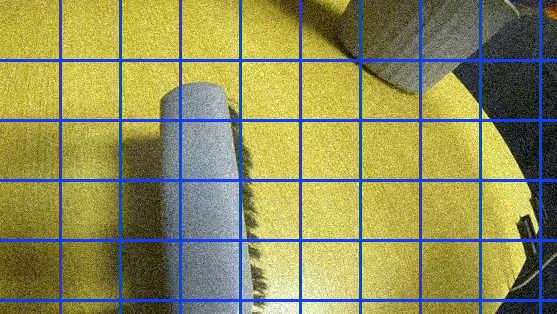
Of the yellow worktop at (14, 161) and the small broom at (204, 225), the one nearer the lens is the small broom.
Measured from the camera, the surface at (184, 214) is 111 mm away.
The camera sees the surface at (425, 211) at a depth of 282 mm.
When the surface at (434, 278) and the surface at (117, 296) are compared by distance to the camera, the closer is the surface at (117, 296).
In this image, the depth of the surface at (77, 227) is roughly 146 mm.
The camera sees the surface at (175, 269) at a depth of 101 mm.
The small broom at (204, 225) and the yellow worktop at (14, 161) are 166 mm apart.
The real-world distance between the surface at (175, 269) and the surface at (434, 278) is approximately 262 mm.
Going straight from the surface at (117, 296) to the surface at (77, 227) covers 56 mm.
